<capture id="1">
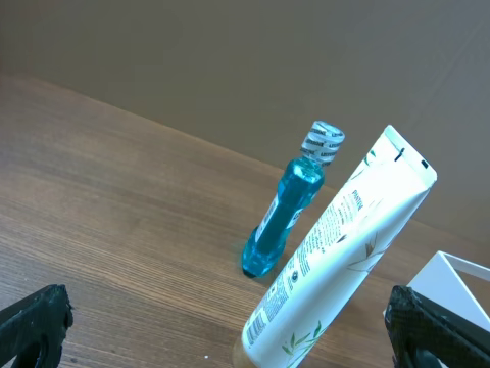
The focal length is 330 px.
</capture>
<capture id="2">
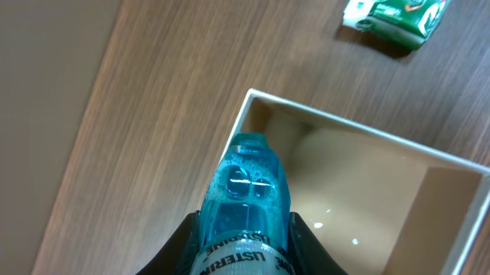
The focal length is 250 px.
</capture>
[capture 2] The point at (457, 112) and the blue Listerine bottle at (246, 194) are 0.277 m apart.
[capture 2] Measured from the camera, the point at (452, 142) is 0.253 m away.
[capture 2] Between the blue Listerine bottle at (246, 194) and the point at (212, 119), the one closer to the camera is the blue Listerine bottle at (246, 194).
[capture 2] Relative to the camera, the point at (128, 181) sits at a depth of 0.370 m.
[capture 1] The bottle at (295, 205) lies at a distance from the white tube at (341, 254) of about 0.133 m.
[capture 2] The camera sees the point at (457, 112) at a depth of 0.253 m.
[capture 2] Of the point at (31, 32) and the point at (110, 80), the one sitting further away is the point at (110, 80).
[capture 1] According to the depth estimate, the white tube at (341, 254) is 0.187 m from the camera.
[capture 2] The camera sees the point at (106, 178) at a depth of 0.384 m.
